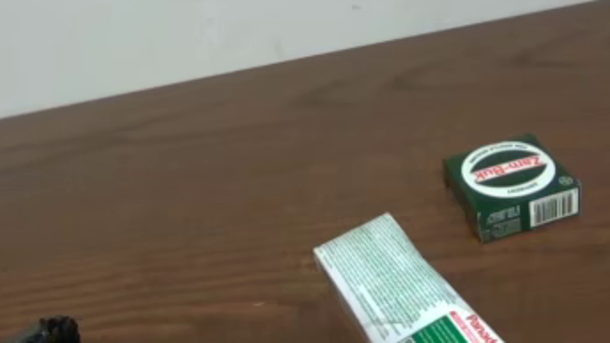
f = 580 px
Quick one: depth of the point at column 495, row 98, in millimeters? Somewhere near 460 mm.
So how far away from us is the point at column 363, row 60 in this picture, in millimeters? Maybe 576 mm.
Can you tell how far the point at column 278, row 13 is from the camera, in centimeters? About 58.6 cm from the camera.
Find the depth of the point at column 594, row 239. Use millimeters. Estimated at 316 mm.
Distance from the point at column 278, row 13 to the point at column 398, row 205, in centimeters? Just about 29.1 cm.
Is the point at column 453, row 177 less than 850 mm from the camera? Yes.
